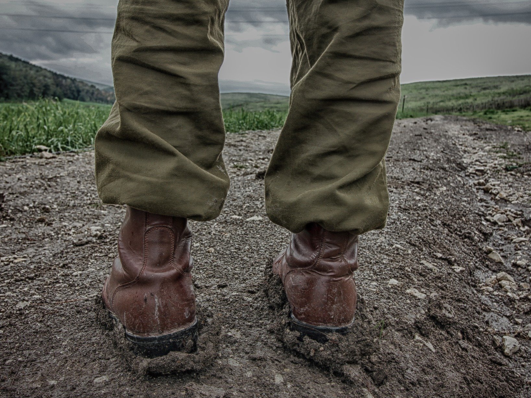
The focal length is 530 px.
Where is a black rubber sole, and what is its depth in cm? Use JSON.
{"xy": [162, 340], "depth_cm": 57.6}
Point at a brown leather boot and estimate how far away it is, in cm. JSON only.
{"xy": [153, 283], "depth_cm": 57.4}
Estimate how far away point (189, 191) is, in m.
0.556
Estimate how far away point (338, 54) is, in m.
0.570
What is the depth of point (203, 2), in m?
0.525
